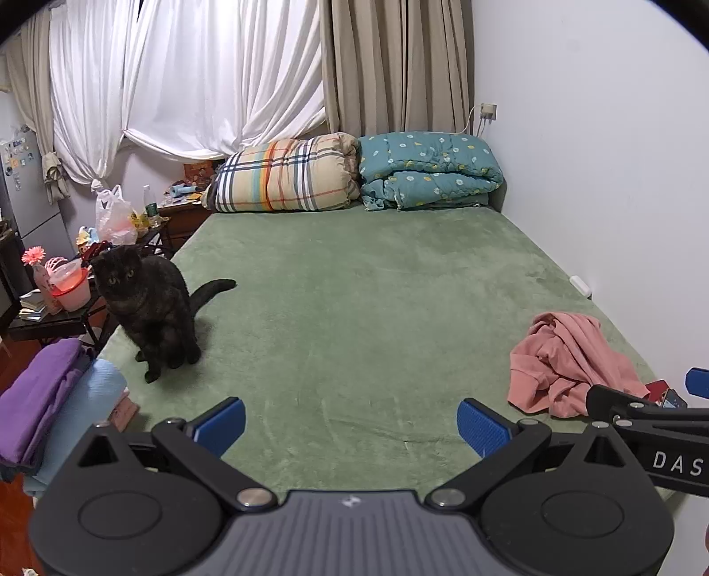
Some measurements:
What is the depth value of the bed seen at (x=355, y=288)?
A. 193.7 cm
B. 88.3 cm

B. 88.3 cm

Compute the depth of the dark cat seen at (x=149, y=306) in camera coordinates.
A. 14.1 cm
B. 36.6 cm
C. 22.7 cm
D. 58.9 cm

D. 58.9 cm

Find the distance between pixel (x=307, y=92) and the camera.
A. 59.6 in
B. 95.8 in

A. 59.6 in

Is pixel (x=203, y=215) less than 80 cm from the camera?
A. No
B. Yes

A. No

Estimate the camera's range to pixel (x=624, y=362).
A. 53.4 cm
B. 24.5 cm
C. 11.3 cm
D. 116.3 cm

A. 53.4 cm

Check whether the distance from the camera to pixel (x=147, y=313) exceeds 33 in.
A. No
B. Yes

A. No

